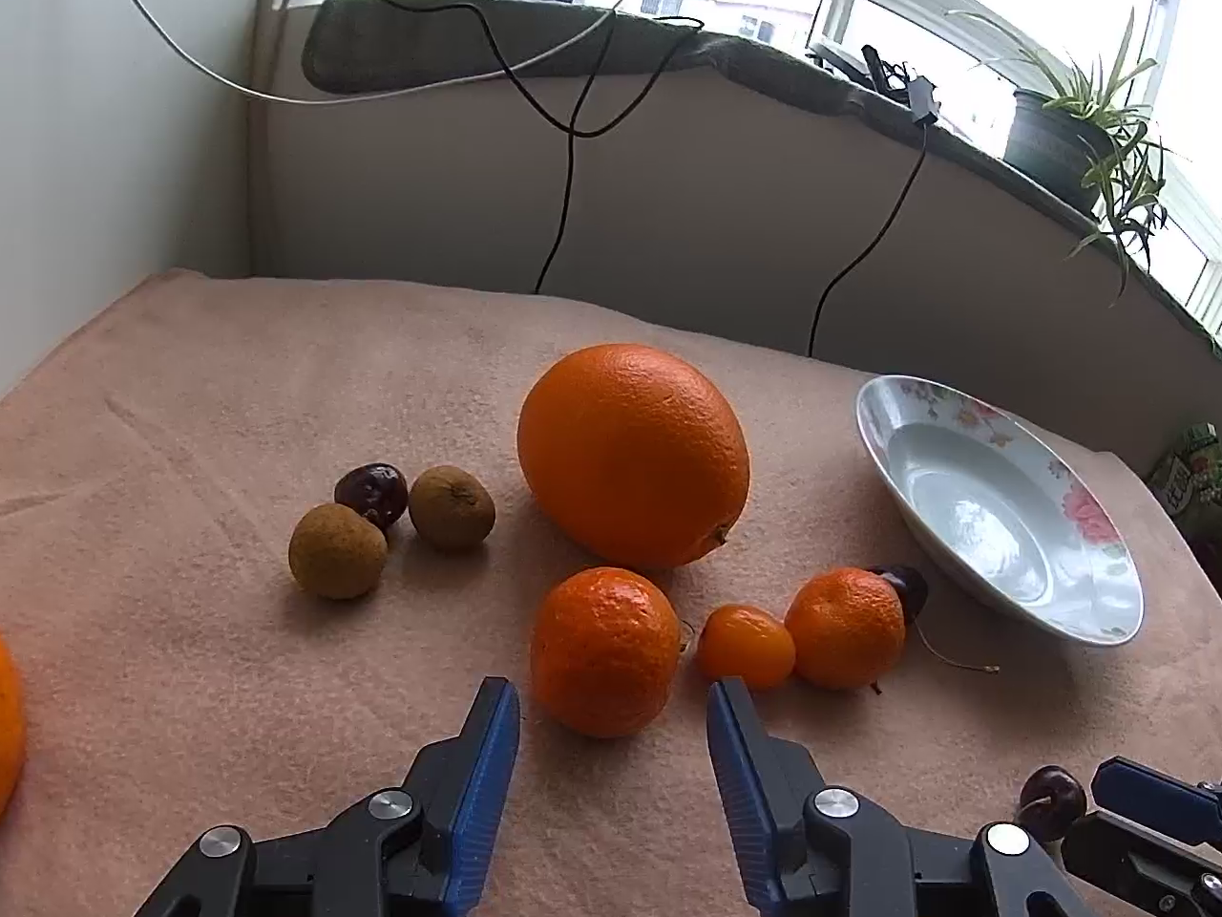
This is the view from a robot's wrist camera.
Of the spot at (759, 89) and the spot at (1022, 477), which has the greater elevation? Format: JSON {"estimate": "spot at (759, 89)"}
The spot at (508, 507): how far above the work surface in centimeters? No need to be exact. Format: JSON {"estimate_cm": 0}
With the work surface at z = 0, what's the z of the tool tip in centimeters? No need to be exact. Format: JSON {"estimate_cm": 2}
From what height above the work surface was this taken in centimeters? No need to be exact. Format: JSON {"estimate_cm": 13}
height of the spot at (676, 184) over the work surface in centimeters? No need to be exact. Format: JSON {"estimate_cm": 6}
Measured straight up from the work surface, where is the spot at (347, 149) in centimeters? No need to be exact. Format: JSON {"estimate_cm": 6}
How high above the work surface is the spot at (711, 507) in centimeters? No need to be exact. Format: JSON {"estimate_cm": 3}
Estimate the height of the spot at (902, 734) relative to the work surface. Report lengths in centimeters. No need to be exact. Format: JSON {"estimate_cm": 0}
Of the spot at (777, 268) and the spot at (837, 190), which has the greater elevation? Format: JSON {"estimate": "spot at (837, 190)"}
